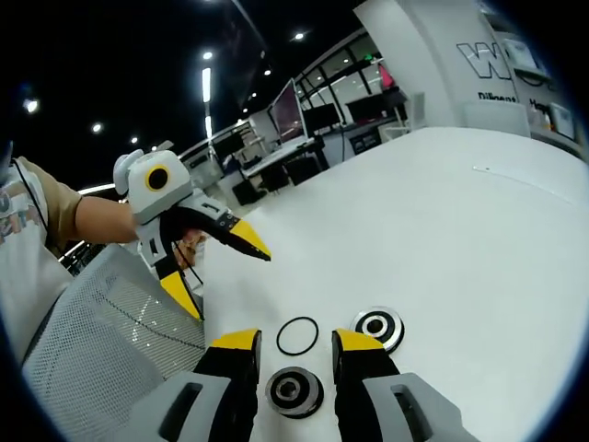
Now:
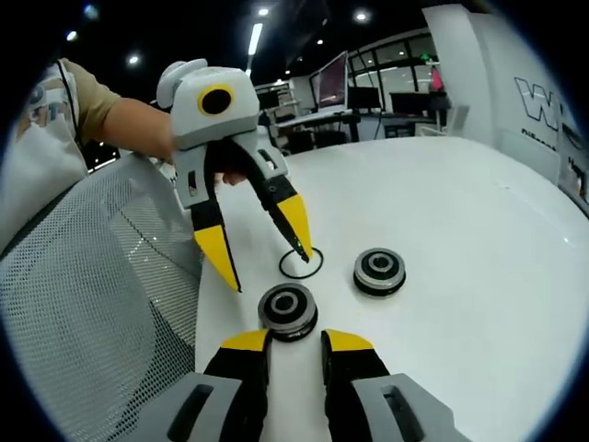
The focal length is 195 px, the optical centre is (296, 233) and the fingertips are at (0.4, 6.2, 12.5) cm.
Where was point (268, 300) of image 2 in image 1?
[272, 388]
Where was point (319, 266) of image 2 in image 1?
[315, 338]
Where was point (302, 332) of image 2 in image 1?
[309, 410]
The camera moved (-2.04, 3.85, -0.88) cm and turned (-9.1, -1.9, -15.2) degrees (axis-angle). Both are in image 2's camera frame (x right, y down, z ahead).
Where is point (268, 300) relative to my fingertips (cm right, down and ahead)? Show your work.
Match in image 1: (272, 388)
Lens distortion: too large to triangulate
Estimated depth ~ 13.6 cm
Right of the camera ~ -2.1 cm
Down from the camera ~ 4.9 cm
Offset = (right, down, depth) - fingertips = (-2.1, 4.9, 13.6) - (0.4, 6.2, 12.5) = (-2.5, -1.3, 1.1) cm
Would the fingertips close on that exact spot? maybe
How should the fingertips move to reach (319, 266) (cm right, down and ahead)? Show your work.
Match in image 1: (315, 338)
Lens distortion: too large to triangulate
Estimated depth ~ 17.8 cm
Right of the camera = (x - centre x) * depth / focal length = (319 - 296) * 17.8 / 195 = 2.1 cm
Down from the camera = (y - centre y) * depth / focal length = (266 - 233) * 17.8 / 195 = 3.0 cm
Offset = (right, down, depth) - fingertips = (2.1, 3.0, 17.8) - (0.4, 6.2, 12.5) = (1.7, -3.2, 5.3) cm
Would the fingertips close on that exact spot? no
